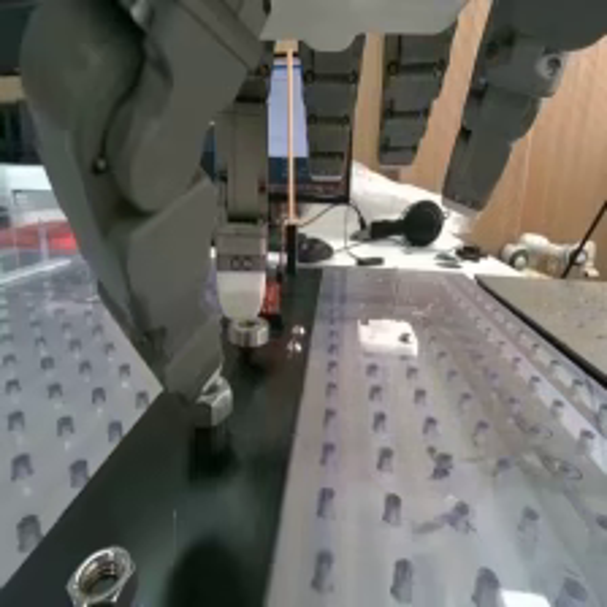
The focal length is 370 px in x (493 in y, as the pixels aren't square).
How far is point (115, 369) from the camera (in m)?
0.217
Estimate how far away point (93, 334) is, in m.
0.260
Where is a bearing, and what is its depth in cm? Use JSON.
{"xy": [250, 334], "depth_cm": 20.6}
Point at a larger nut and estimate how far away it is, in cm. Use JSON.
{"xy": [215, 399], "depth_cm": 14.1}
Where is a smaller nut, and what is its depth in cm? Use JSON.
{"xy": [85, 573], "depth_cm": 8.4}
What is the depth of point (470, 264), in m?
0.870
